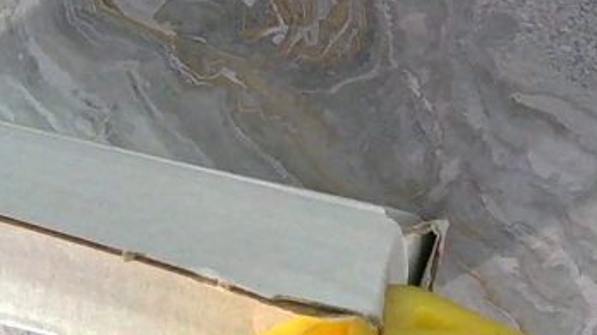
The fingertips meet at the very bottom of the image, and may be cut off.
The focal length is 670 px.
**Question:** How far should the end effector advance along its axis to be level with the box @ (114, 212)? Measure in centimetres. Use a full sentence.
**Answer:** The gripper's remaining advance to be level with the box @ (114, 212) is 0.8 cm.

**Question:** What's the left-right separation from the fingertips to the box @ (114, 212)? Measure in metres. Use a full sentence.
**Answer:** The lateral shift required before the jaws line up with the box @ (114, 212) is 0.038 m left.

